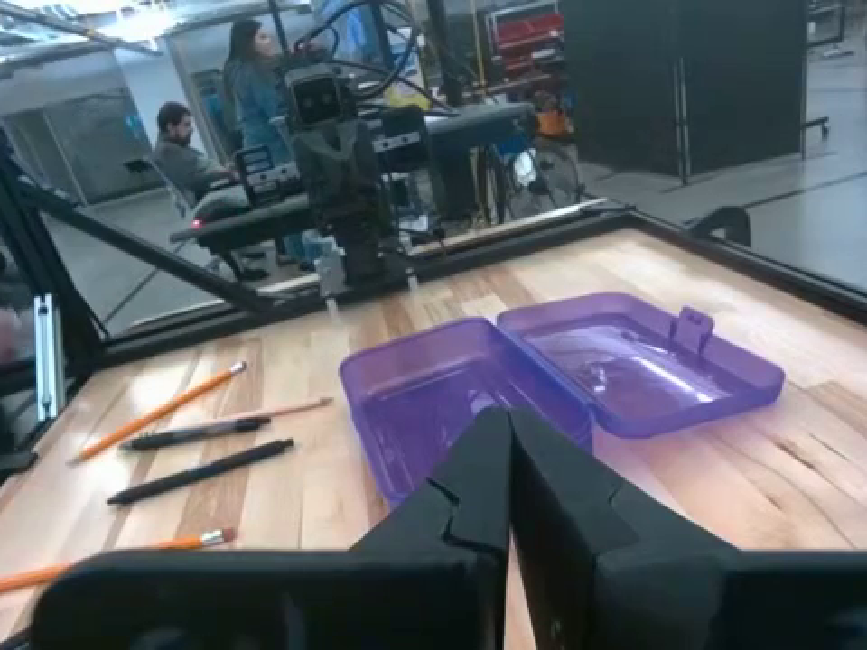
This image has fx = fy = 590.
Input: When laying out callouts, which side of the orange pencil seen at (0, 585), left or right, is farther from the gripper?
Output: Left.
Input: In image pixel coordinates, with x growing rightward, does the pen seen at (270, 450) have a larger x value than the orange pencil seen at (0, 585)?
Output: Yes.
